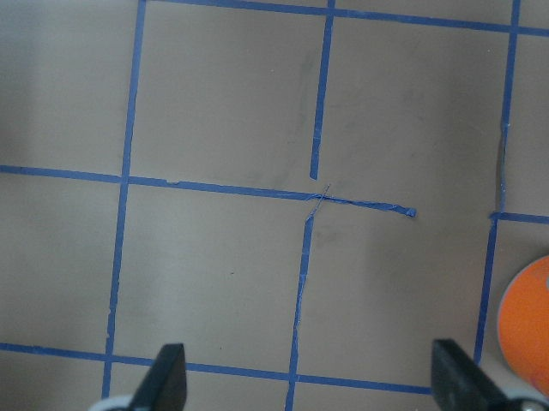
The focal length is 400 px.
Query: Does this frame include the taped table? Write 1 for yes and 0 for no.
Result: 1
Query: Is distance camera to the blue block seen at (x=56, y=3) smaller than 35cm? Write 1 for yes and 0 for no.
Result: Not found
